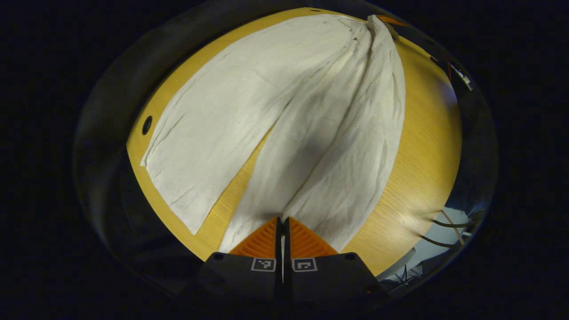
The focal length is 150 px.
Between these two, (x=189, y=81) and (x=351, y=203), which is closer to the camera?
(x=351, y=203)

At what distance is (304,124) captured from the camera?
0.158 m

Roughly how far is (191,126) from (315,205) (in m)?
0.221

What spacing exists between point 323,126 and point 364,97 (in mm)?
73

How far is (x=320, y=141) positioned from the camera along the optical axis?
0.155 m

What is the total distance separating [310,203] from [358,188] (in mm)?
58

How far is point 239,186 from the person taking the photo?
17.2 cm

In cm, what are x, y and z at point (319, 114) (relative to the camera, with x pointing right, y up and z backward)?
(4.2, 6.5, -15.6)

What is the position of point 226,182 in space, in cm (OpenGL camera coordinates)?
(-7.7, -3.0, -17.6)

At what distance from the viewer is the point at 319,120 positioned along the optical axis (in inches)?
6.12

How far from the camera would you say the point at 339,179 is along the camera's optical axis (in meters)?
0.145

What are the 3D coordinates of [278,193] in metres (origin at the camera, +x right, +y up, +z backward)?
(-0.006, -0.039, -0.159)

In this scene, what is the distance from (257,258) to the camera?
0.213 ft

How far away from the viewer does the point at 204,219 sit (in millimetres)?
180

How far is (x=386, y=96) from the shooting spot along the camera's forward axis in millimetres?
134

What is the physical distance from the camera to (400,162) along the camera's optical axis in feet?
0.447

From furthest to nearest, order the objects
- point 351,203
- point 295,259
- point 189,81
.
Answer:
point 189,81 → point 351,203 → point 295,259

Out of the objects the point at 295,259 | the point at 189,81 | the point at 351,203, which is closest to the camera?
the point at 295,259

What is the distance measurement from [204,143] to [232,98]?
8.4 cm

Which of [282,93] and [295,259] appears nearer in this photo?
[295,259]

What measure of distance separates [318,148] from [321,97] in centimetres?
7.6

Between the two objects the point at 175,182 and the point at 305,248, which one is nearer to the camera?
the point at 305,248

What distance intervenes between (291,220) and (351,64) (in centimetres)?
25.5
